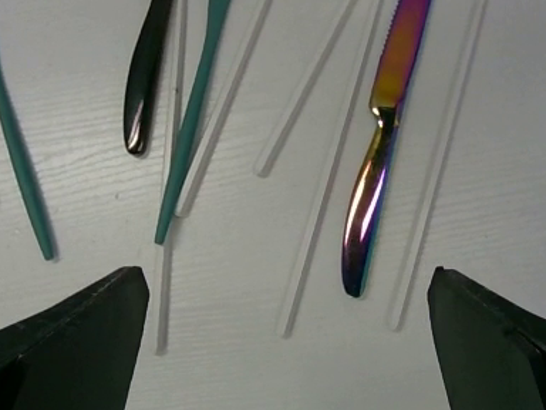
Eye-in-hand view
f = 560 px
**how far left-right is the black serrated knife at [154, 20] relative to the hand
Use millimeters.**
Approximately 76 millimeters to the left.

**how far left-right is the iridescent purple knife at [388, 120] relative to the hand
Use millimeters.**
Approximately 55 millimeters to the right.

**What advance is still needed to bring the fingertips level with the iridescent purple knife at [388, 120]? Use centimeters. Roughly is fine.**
About 15 centimeters along the axis.

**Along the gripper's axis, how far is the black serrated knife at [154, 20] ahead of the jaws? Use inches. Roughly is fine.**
8 inches more.

